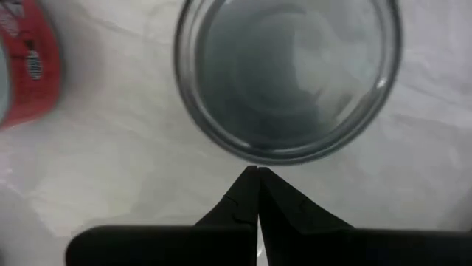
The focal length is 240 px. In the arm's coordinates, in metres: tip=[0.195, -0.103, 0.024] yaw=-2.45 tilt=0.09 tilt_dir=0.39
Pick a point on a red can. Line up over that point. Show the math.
Red can: pixel (30, 55)
Where the gripper would land: (259, 148)
Gap right in the image: about -0.105 m
Gap up in the image: about 0.052 m
Image right, in the arm's axes = (cos(yaw), sin(yaw)) = (cos(-2.45), sin(-2.45)) = (-0.770, -0.638)
Image up, in the arm's axes = (-sin(yaw), cos(yaw)) = (0.638, -0.770)
Move = gap right * image right + gap up * image up = -0.105 * (-0.770, -0.638) + 0.052 * (0.638, -0.770) = (0.114, 0.027) m
Goal = tip + move = (0.195, -0.103) + (0.114, 0.027) = (0.309, -0.076) m
Length of the move = sqrt(0.114^2 + 0.027^2) = 0.117 m
Lined up already (within 0.02 m)? 0.117 >= 0.02, so no
